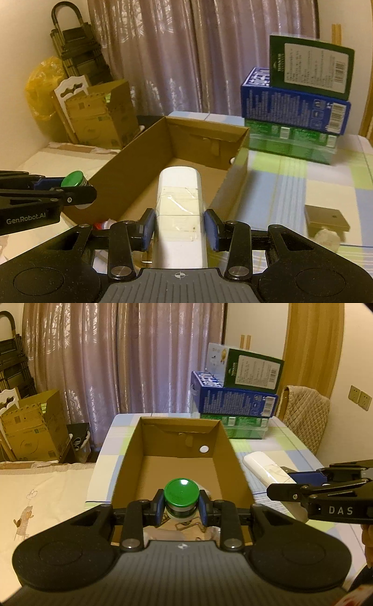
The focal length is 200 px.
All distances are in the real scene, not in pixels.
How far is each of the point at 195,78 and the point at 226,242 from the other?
156.3 cm

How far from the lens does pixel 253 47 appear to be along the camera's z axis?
3.989ft

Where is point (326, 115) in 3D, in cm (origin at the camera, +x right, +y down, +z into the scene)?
(33.0, -9.2, 38.2)

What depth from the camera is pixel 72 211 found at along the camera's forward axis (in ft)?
0.930

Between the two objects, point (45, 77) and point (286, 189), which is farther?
point (45, 77)

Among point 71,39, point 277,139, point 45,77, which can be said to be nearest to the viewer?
point 277,139

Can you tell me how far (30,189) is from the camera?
0.538 ft

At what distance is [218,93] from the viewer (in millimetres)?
1509

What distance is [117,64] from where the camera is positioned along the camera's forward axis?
66.96 inches

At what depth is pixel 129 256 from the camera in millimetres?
63

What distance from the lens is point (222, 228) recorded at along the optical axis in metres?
0.098

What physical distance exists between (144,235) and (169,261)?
1.31 inches

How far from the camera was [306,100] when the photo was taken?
0.390m

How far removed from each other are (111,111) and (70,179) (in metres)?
1.007

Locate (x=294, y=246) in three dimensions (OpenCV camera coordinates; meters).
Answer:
(0.048, 0.041, 0.072)

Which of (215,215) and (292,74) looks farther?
(292,74)

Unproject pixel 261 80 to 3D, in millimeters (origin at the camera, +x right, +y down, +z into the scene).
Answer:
(191, -183, 467)

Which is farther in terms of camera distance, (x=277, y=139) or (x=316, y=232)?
(x=277, y=139)

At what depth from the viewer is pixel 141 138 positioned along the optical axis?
0.428 m

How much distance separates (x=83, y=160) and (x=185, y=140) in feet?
2.909

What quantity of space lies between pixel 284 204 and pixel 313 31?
1.254 m

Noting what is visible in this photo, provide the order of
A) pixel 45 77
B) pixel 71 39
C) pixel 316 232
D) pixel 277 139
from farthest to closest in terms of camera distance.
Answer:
1. pixel 71 39
2. pixel 45 77
3. pixel 277 139
4. pixel 316 232

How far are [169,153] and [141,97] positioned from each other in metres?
1.450
